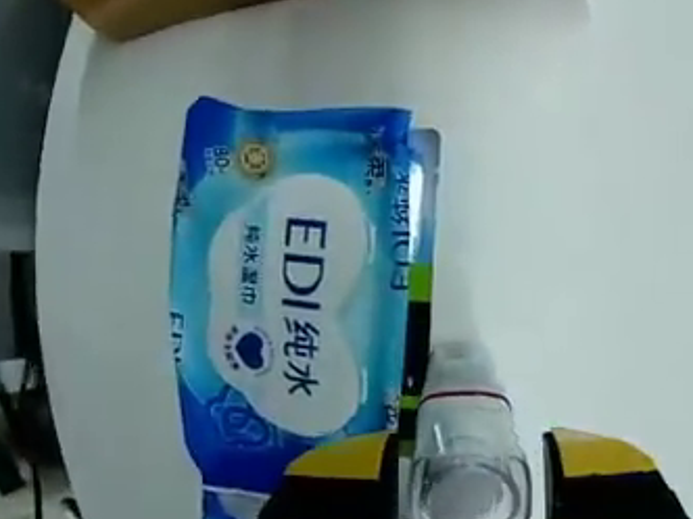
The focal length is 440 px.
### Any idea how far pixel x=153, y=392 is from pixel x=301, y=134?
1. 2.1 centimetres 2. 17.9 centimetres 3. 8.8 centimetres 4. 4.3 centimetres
2

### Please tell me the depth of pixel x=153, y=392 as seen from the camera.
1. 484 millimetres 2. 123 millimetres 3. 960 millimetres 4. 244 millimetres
4

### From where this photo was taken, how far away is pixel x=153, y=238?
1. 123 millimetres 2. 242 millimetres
2

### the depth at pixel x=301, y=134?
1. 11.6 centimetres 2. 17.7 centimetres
2

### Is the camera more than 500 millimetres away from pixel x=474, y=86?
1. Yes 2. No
2

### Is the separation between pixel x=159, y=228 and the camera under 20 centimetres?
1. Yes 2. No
2

